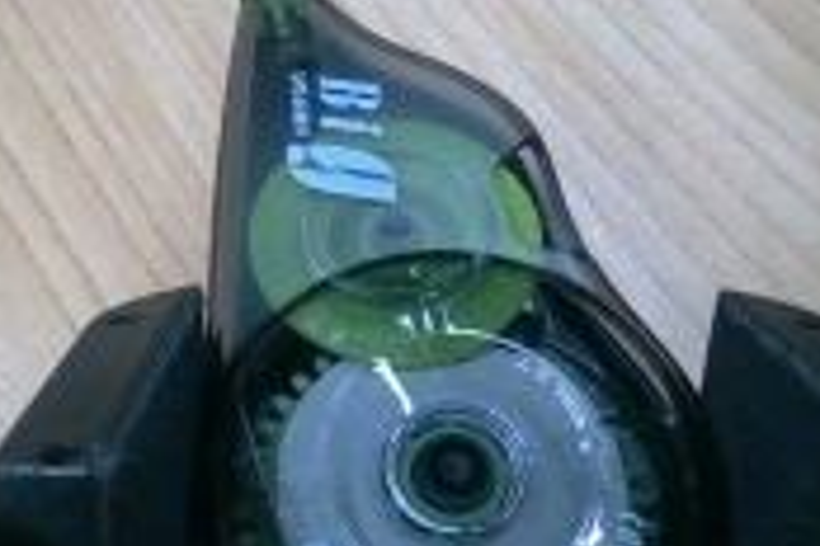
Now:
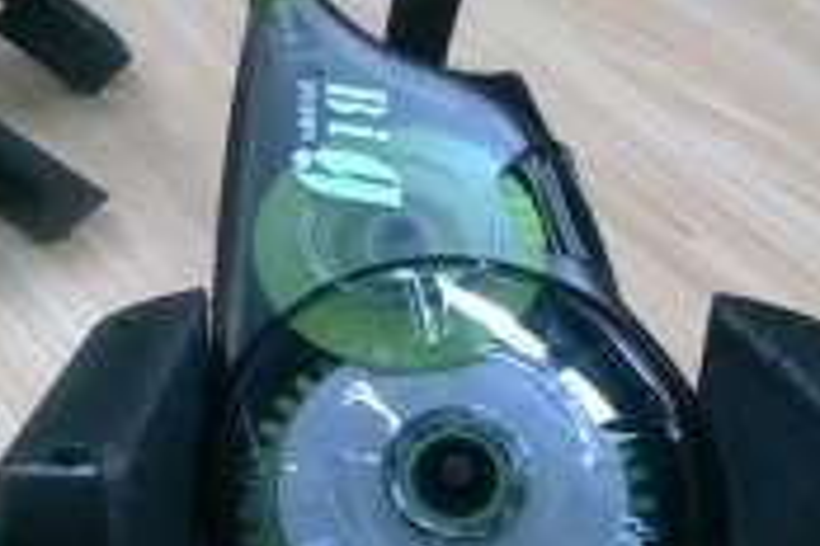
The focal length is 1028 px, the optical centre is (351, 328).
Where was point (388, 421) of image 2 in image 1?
moved
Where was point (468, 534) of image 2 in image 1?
moved
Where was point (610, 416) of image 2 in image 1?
moved
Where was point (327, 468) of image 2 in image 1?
moved
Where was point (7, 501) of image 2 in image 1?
on the gripper
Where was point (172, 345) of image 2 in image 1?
on the gripper
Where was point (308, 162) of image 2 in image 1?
moved
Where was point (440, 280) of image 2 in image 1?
moved
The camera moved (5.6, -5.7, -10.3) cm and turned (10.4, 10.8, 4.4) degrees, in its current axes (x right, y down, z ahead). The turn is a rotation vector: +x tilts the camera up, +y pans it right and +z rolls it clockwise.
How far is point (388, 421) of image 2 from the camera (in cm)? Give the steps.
In image 1: it moved, so can't triangulate
Depth ~ 8.9 cm
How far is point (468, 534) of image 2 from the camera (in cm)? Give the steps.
In image 1: it moved, so can't triangulate
Depth ~ 8.7 cm
